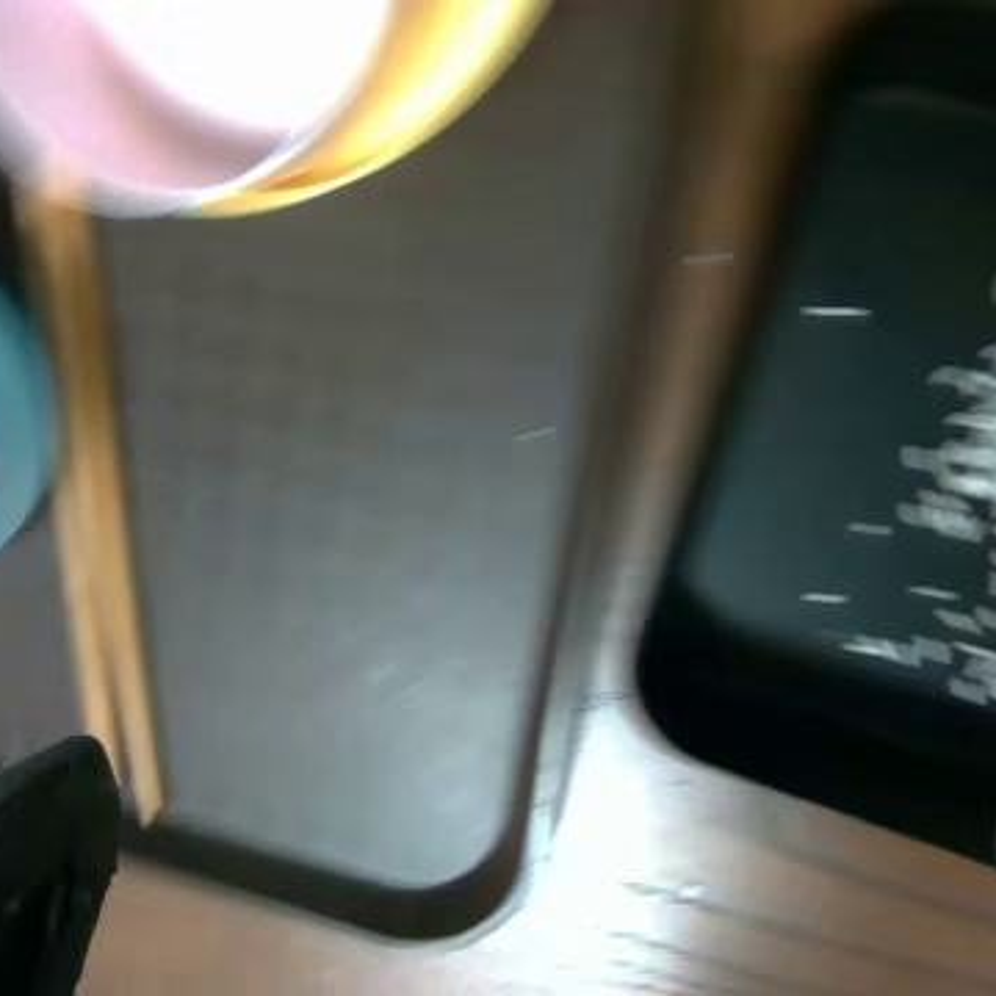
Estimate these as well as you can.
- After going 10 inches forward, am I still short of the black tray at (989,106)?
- no
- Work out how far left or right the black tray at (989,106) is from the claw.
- 11.0 centimetres to the right
